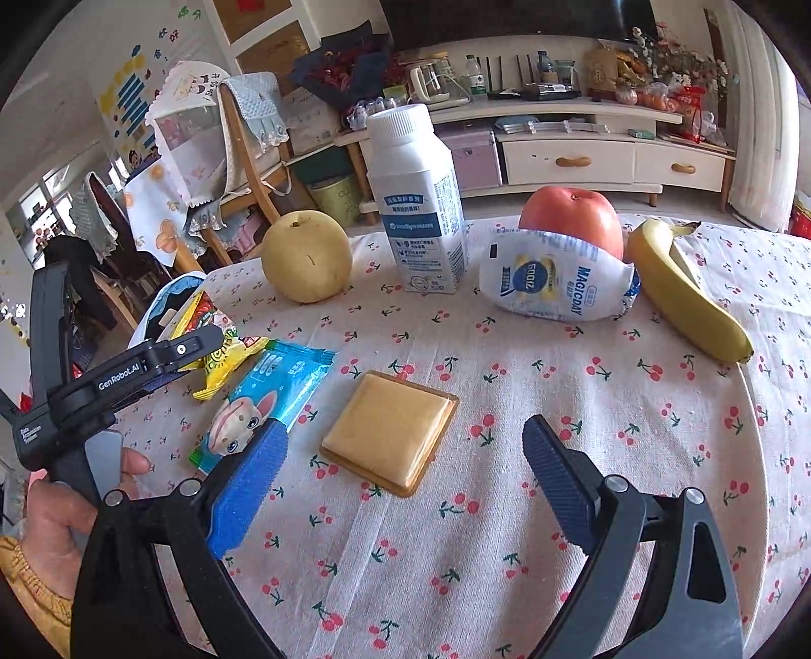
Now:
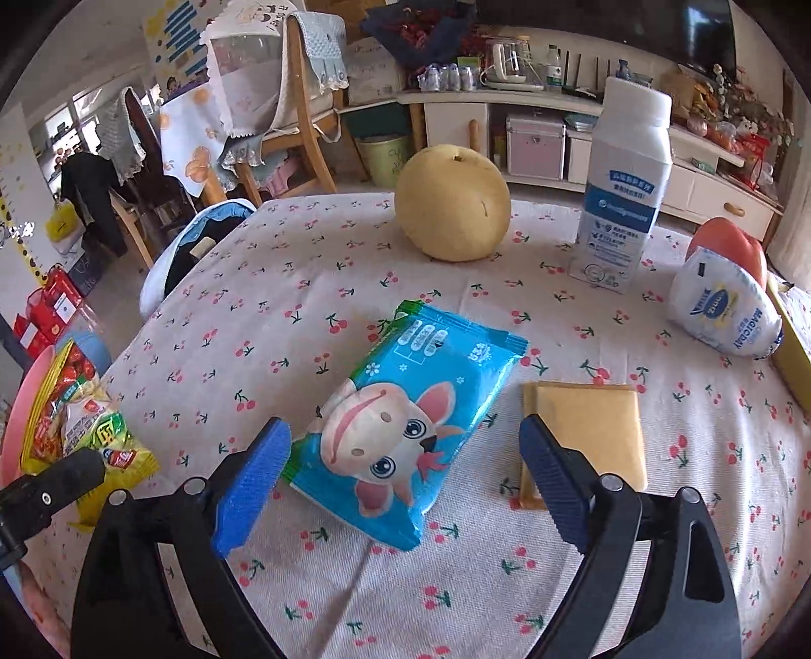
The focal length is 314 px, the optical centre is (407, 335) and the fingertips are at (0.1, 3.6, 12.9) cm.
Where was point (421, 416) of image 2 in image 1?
[257, 414]
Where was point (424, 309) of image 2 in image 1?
[277, 345]
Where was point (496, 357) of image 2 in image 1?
[307, 369]
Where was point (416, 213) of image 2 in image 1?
[273, 273]
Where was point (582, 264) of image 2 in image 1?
[407, 278]
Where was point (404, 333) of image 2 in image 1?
[258, 363]
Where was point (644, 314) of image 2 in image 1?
[471, 306]
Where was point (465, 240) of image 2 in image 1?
[308, 285]
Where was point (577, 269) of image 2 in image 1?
[407, 284]
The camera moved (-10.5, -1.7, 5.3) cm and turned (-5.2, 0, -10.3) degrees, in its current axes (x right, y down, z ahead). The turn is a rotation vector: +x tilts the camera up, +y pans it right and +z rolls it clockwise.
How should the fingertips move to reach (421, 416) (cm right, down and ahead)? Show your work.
Same point in image 1: (257, 414)
Lens distortion: too large to triangulate
Estimated depth ~ 12.5 cm
Right of the camera = (x - centre x) * depth / focal length = (421 - 407) * 12.5 / 314 = 0.6 cm
Down from the camera = (y - centre y) * depth / focal length = (416 - 335) * 12.5 / 314 = 3.2 cm
Offset = (right, down, depth) - fingertips = (0.6, 3.2, 12.5) - (0.1, 3.6, 12.9) = (0.5, -0.4, -0.4) cm
Is that point where the fingertips would close? yes
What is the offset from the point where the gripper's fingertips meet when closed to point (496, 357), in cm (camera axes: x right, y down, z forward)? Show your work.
Same point in image 1: (307, 369)
Lens distortion: small
Without the rotation = (307, 369) rotated by (5.2, 0, 10.3) degrees = (305, 322)
Shift in x = 305 - 496 = -191 px
Pixels from centre = 305 - 407 = -102 px
Depth = (focal length * move right - pixels from centre * move ahead) / shift = (314 * (-10.5) - (-102) * 5.3) / (-191) = (-3297 - (-540.6)) / (-191) = -2756.4 / (-191) = 14.4 cm
Right of the camera ~ 4.3 cm
Down from the camera ~ 1.0 cm
Offset = (right, down, depth) - fingertips = (4.3, 1.0, 14.4) - (0.1, 3.6, 12.9) = (4.2, -2.6, 1.5) cm
Is that point where the fingertips would close? no
